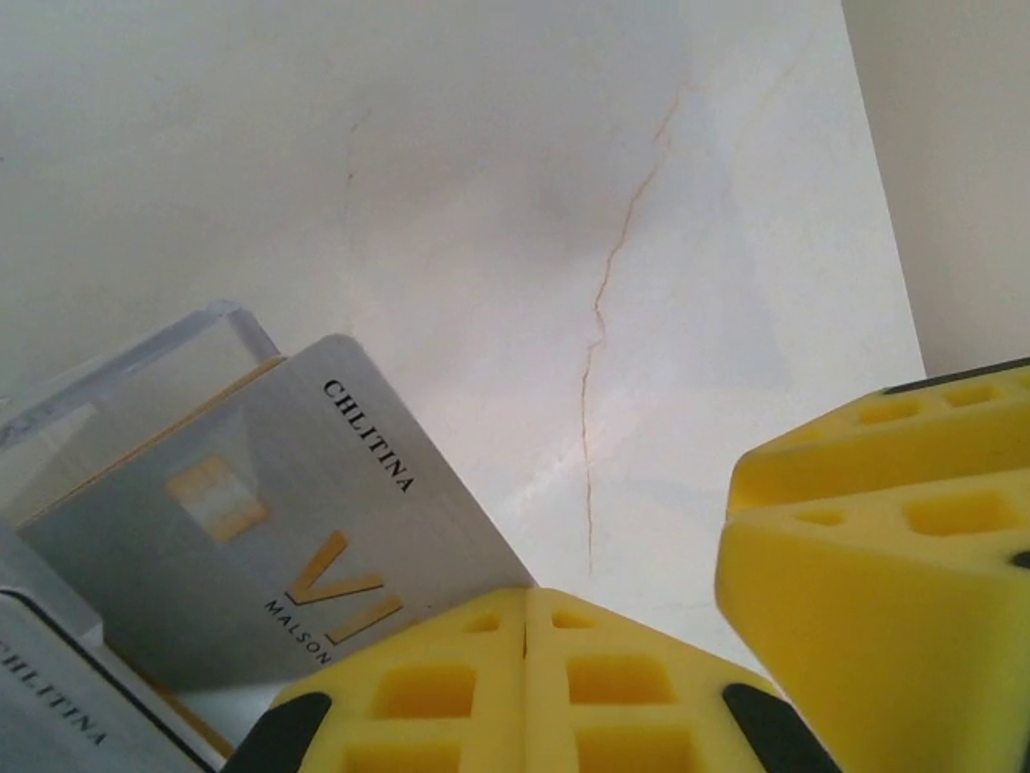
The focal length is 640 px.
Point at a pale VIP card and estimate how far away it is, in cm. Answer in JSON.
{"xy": [298, 524], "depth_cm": 8.4}
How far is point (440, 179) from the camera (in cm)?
17.3
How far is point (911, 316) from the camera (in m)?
0.414
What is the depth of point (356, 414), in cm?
8.2
